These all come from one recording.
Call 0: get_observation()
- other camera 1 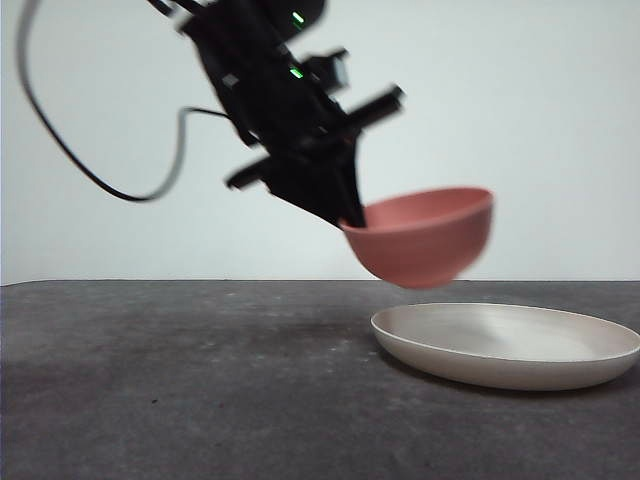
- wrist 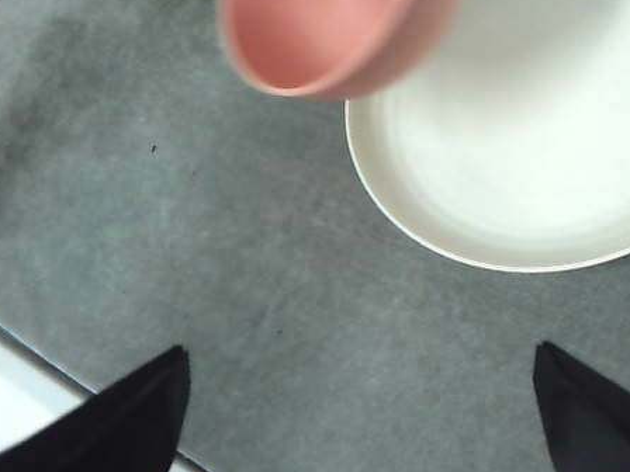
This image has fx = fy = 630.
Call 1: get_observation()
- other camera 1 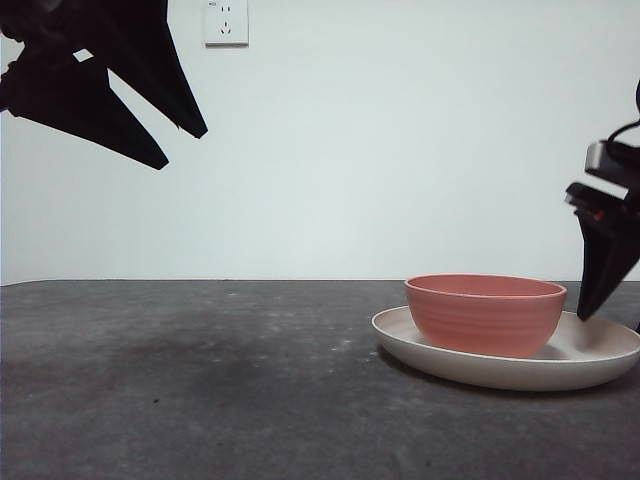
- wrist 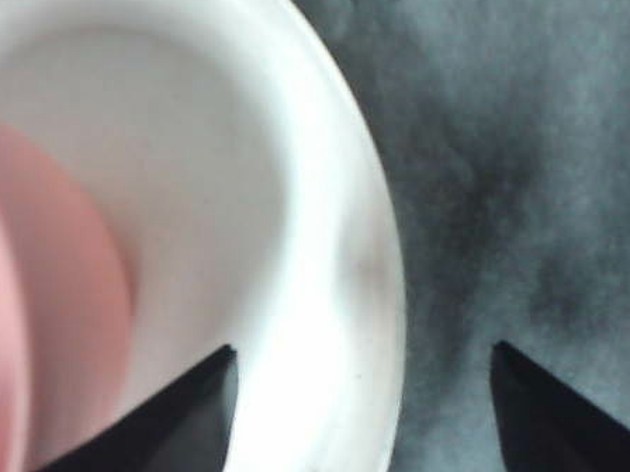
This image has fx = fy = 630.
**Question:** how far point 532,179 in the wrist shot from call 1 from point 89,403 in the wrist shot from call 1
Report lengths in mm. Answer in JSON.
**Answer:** {"estimate_mm": 110}

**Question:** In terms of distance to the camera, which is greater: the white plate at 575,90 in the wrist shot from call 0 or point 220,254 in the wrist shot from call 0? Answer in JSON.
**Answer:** {"estimate": "point 220,254 in the wrist shot from call 0"}

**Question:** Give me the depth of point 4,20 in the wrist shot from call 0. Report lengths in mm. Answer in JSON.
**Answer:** {"estimate_mm": 593}

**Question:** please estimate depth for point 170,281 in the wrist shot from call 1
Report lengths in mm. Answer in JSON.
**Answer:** {"estimate_mm": 175}

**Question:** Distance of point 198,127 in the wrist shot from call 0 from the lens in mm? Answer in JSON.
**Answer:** {"estimate_mm": 436}

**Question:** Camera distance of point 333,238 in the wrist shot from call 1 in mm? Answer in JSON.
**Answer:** {"estimate_mm": 151}

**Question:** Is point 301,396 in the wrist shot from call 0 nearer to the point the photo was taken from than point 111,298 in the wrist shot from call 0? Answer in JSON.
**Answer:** {"estimate": true}

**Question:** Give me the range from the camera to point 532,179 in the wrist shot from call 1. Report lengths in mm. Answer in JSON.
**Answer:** {"estimate_mm": 140}

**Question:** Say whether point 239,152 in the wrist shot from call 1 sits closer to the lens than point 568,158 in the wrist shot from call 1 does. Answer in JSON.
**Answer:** {"estimate": false}

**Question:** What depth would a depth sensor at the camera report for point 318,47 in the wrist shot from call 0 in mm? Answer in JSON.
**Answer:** {"estimate_mm": 307}

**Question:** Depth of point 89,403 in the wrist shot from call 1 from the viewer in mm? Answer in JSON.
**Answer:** {"estimate_mm": 145}

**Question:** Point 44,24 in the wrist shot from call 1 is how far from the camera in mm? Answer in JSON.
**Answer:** {"estimate_mm": 190}

